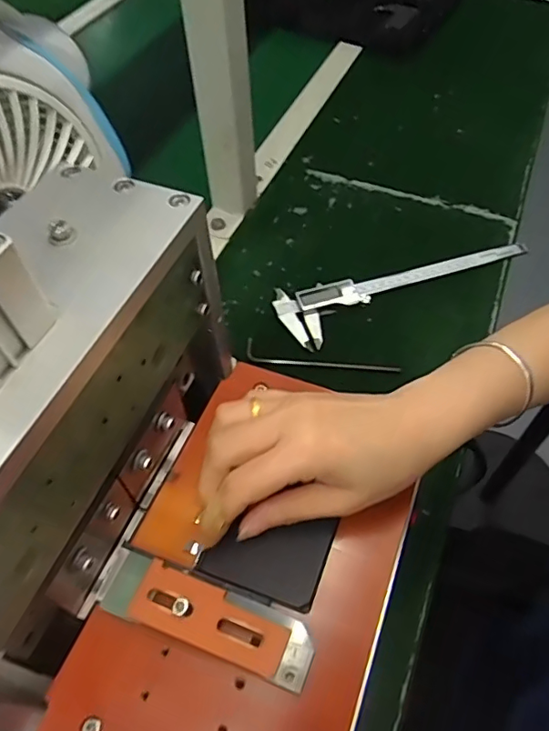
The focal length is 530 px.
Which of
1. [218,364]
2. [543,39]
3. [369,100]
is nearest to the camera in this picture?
[218,364]

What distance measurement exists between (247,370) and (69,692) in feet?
0.661

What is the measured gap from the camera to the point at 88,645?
0.886 feet

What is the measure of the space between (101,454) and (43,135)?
0.926 feet

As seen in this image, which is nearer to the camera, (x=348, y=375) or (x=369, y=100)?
(x=348, y=375)

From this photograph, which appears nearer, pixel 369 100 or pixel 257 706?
pixel 257 706

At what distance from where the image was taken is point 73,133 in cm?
42.9

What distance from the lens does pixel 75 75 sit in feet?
1.422

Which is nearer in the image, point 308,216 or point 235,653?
point 235,653

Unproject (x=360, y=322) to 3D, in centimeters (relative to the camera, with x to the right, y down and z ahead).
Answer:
(8.7, -4.3, 52.5)

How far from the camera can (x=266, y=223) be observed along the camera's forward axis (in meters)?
0.615

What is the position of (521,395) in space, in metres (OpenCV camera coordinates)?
(0.146, 0.018, 0.304)

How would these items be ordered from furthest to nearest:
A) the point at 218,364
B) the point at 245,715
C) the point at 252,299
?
the point at 252,299
the point at 218,364
the point at 245,715

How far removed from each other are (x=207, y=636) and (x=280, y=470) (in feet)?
0.291

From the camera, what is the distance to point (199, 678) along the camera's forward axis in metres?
0.262

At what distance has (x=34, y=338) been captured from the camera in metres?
0.208

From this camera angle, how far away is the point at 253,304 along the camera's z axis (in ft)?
1.791

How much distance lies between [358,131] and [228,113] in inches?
11.13

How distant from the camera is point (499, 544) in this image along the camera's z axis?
0.554 metres

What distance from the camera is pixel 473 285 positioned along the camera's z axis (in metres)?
0.560

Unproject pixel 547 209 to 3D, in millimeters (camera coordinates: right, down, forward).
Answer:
(351, -200, 663)

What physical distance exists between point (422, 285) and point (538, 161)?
221 mm

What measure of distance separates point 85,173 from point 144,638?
23.4 cm
